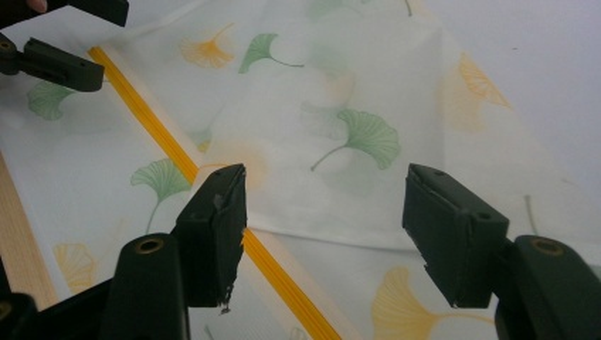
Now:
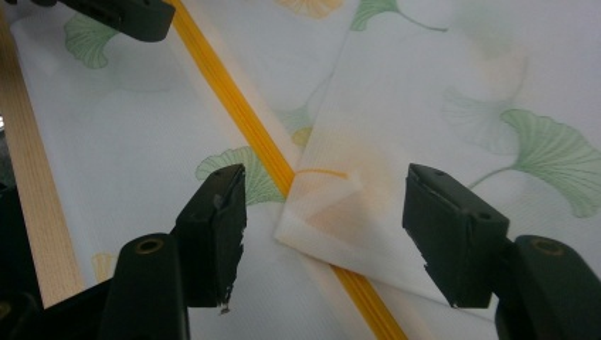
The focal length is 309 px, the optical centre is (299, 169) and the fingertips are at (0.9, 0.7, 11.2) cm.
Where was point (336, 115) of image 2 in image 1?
[229, 129]
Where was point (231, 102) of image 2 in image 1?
[155, 131]
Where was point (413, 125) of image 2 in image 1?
[280, 128]
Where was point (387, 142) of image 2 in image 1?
[263, 141]
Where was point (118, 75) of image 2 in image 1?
[71, 123]
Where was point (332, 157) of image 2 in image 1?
[225, 156]
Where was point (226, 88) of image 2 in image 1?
[151, 122]
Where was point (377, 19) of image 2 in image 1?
[256, 64]
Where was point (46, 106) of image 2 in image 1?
[14, 151]
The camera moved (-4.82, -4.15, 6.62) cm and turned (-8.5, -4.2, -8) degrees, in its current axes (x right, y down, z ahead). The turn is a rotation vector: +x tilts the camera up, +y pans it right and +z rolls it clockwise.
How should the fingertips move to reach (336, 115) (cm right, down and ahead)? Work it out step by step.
Same point in image 1: (229, 129)
Lens distortion: small
Without the rotation = (229, 129) rotated by (8.5, 4.2, 8) degrees = (260, 74)
Shift in x = 260 - 336 = -76 px
Pixels from centre = 260 - 299 = -39 px
Depth = (focal length × move right - pixels from centre × move ahead) / shift = (309 × (-4.82) - (-39) × 6.62) / (-76) = (-1489.38 - (-258.18)) / (-76) = -1231.2 / (-76) = 16.2 cm
Right of the camera = (x - centre x) × depth / focal length = (336 - 299) × 16.2 / 309 = 1.9 cm
Down from the camera = (y - centre y) × depth / focal length = (115 - 169) × 16.2 / 309 = -2.8 cm
From the fingertips = (right, down, depth) - fingertips = (1.9, -2.8, 16.2) - (0.9, 0.7, 11.2) = (1.0, -3.5, 5.0) cm
Would closing now pinch that exact spot? no
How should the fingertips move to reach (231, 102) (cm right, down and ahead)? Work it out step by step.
Same point in image 1: (155, 131)
Lens distortion: small
Without the rotation = (155, 131) rotated by (8.5, 4.2, 8) degrees = (187, 67)
Shift in x = 187 - 231 = -44 px
Pixels from centre = 187 - 299 = -112 px
Depth = (focal length × move right - pixels from centre × move ahead) / shift = (309 × (-4.82) - (-112) × 6.62) / (-44) = (-1489.38 - (-741.44)) / (-44) = -747.94 / (-44) = 17.0 cm
Right of the camera = (x - centre x) × depth / focal length = (231 - 299) × 17.0 / 309 = -3.7 cm
Down from the camera = (y - centre y) × depth / focal length = (102 - 169) × 17.0 / 309 = -3.7 cm
From the fingertips = (right, down, depth) - fingertips = (-3.7, -3.7, 17.0) - (0.9, 0.7, 11.2) = (-4.6, -4.4, 5.8) cm
Would closing now pinch that exact spot? no
